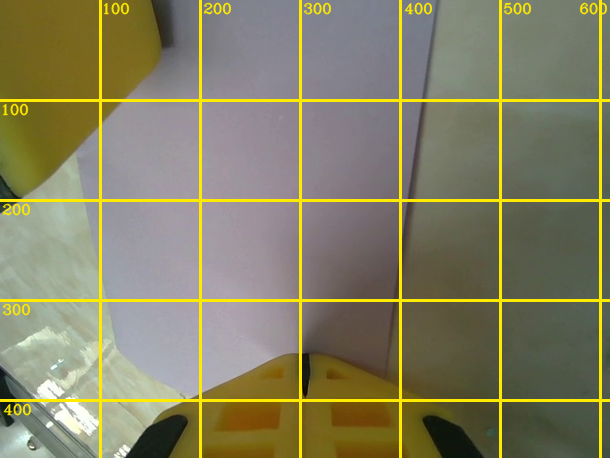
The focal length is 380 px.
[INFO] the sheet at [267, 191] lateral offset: 0.3 inches to the left
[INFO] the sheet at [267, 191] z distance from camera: 3.1 inches
